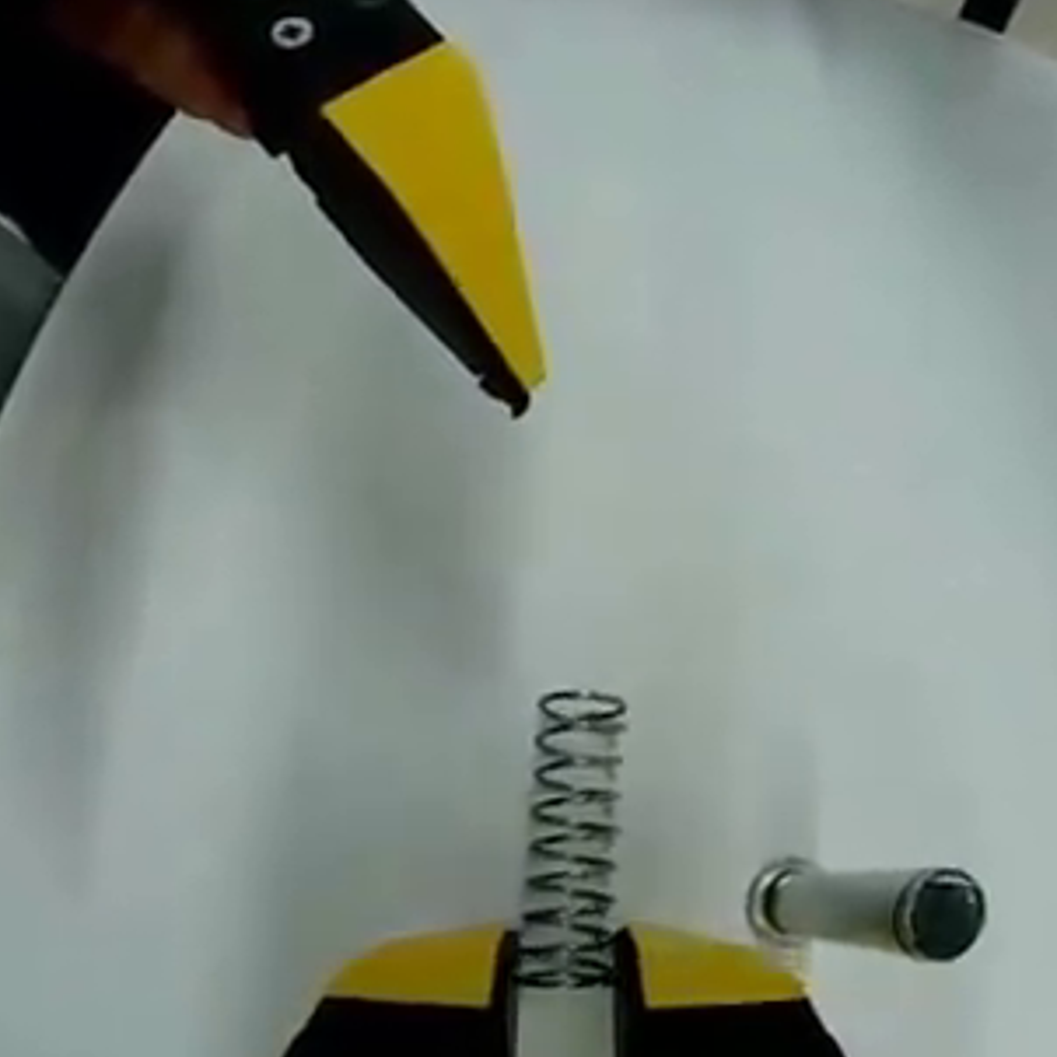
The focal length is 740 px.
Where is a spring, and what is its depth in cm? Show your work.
Location: (579, 820)
Endpoints: (526, 839), (617, 844)
Size in the image = √((617 - 526)² + (844 - 839)²) = 91 px
True size ≈ 1.6 cm
Depth = focal length · true size / size in the image = 740 · 1.6 / 91 = 13.0 cm
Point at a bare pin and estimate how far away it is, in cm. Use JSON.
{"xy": [859, 915], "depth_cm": 8.3}
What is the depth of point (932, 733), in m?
0.135
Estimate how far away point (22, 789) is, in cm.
12.7
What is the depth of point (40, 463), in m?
0.154
